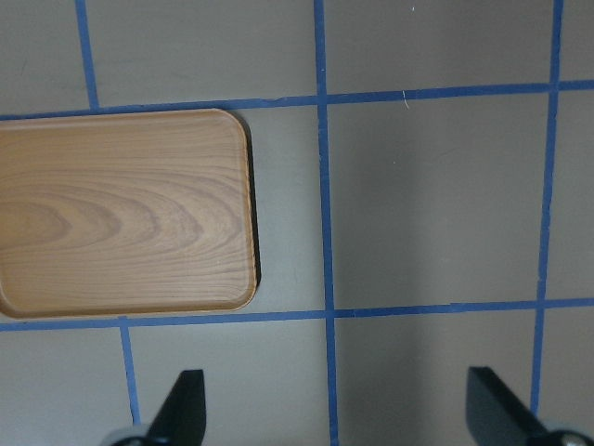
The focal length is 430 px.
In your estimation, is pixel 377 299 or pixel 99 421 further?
pixel 99 421

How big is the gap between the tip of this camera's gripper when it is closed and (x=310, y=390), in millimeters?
382

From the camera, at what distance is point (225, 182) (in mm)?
466

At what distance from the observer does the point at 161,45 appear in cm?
44.3

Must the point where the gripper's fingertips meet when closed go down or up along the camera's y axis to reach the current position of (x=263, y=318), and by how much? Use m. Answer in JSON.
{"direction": "down", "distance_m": 0.053}

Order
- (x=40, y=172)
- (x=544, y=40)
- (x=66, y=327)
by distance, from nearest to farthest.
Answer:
(x=544, y=40), (x=40, y=172), (x=66, y=327)

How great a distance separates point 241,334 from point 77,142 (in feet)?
0.915

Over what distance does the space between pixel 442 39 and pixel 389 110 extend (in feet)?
0.284

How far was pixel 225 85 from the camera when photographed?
449 millimetres

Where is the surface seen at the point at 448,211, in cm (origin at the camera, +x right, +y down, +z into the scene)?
(16.2, -1.2, 47.0)

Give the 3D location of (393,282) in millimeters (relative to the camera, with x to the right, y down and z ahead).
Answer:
(105, 68, 487)

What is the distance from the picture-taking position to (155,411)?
1.718 feet

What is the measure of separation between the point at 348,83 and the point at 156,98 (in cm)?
20.3

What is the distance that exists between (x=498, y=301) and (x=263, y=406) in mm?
304

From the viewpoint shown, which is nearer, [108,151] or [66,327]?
[108,151]

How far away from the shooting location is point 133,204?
0.473m

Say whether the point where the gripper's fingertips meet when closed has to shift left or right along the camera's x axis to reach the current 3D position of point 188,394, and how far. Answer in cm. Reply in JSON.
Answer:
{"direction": "left", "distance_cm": 4.6}

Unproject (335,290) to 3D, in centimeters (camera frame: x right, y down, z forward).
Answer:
(3.9, 7.8, 49.0)

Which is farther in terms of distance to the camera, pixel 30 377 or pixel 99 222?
pixel 30 377

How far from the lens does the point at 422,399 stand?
1.688ft

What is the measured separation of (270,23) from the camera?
1.434ft

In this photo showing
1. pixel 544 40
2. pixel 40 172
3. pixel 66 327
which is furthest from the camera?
pixel 66 327

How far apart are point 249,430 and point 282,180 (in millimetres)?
310

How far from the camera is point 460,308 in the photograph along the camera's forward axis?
0.492 metres

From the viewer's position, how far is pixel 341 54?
44.1 cm

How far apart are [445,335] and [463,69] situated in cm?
29.5

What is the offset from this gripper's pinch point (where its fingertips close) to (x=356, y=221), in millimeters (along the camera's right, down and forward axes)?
(50, -59, 314)
